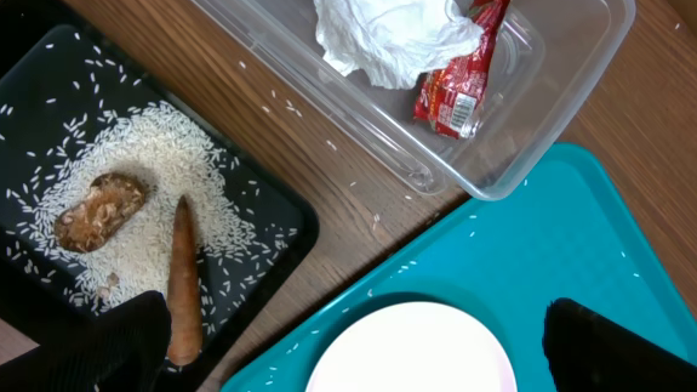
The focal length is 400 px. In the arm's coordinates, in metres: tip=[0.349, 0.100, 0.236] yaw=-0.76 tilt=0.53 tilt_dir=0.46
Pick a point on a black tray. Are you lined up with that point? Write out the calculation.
Black tray: at (22, 74)
Spot straight below the gripper: (300, 225)
Gap right in the picture ~ -0.209 m
Gap up in the picture ~ 0.112 m
Picture right, in the arm's axes = (cos(yaw), sin(yaw)) = (cos(-0.76), sin(-0.76)) = (0.725, -0.689)
Picture up, in the arm's axes = (-sin(yaw), cos(yaw)) = (0.689, 0.725)
Move = gap right * picture right + gap up * picture up = -0.209 * (0.725, -0.689) + 0.112 * (0.689, 0.725) = (-0.074, 0.225) m
Target = tip + move = (0.349, 0.100) + (-0.074, 0.225) = (0.275, 0.325) m
Distance to move = sqrt((-0.074)**2 + 0.225**2) = 0.237 m
Lined up (within 0.02 m)? 0.237 >= 0.02, so no
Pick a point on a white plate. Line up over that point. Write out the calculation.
White plate: at (421, 348)
Spot straight below the gripper: (300, 225)
Gap right in the picture ~ 0.105 m
Gap up in the picture ~ -0.107 m
Picture right, in the arm's axes = (cos(yaw), sin(yaw)) = (cos(-0.76), sin(-0.76)) = (0.725, -0.689)
Picture up, in the arm's axes = (-sin(yaw), cos(yaw)) = (0.689, 0.725)
Move = gap right * picture right + gap up * picture up = 0.105 * (0.725, -0.689) + (-0.107) * (0.689, 0.725) = (0.002, -0.150) m
Target = tip + move = (0.349, 0.100) + (0.002, -0.150) = (0.351, -0.050) m
Distance to move = sqrt(0.002**2 + (-0.150)**2) = 0.150 m
Already lined up (within 0.02 m)? 0.150 >= 0.02, so no
